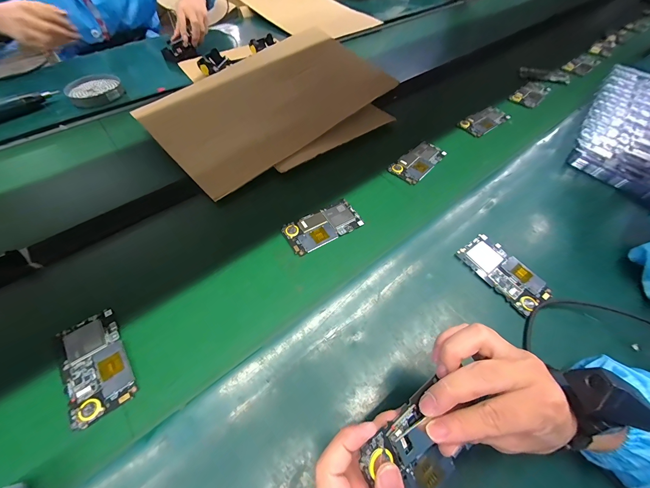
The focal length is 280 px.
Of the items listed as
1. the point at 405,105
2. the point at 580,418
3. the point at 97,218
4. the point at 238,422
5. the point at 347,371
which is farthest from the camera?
the point at 405,105

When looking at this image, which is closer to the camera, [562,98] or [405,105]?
[562,98]

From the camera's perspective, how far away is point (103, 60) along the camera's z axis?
926mm

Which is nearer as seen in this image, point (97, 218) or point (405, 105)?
point (97, 218)

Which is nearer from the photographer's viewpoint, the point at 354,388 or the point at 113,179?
the point at 354,388

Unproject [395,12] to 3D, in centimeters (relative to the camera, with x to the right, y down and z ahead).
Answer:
(29.5, -97.3, 118.7)

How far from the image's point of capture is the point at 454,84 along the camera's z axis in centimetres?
94.1

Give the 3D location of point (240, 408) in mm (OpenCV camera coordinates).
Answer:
(-92, 180, 308)

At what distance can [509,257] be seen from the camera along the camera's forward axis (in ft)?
1.40

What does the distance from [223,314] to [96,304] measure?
0.29m

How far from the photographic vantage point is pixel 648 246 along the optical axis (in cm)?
39.0

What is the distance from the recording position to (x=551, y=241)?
0.47 metres

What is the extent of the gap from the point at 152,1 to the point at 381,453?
4.304 ft

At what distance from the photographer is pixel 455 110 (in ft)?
3.27

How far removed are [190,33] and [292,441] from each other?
3.114ft

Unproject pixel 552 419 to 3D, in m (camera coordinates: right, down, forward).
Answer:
(0.162, 0.125, 0.201)

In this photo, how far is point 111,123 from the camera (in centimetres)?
61.8

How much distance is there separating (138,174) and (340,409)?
584mm

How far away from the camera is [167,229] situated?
0.61 meters

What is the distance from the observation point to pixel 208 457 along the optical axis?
28.5 centimetres

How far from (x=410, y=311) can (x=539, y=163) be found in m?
0.43

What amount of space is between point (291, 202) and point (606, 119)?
0.69 meters

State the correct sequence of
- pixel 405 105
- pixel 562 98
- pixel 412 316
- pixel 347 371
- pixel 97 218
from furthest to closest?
pixel 405 105, pixel 562 98, pixel 97 218, pixel 412 316, pixel 347 371
